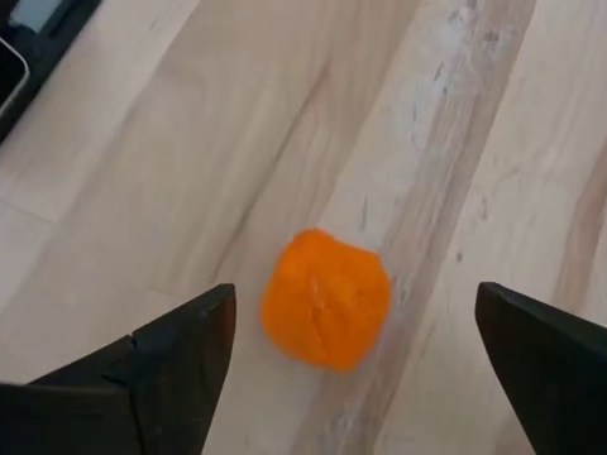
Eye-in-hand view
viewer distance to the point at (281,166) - 15.9 cm
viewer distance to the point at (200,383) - 8.3 cm
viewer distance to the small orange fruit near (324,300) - 11.4 cm
